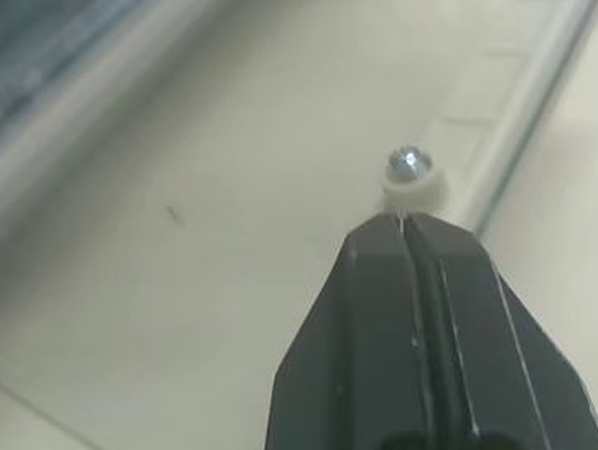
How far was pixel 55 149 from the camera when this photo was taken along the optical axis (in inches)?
6.49

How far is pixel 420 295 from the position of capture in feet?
0.233

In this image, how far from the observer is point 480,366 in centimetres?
6.1

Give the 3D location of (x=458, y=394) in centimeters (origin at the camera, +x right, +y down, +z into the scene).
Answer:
(1.5, 1.6, 5.9)

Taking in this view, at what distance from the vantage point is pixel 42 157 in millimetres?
163

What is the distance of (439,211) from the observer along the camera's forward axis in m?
0.115

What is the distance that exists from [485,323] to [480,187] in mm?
58

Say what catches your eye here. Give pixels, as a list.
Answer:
- white handle [529,45]

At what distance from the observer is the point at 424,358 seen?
0.064 m

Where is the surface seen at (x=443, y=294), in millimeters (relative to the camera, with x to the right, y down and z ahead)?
(15, 7, 68)

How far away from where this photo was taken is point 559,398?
0.197 feet

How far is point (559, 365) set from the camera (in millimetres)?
65
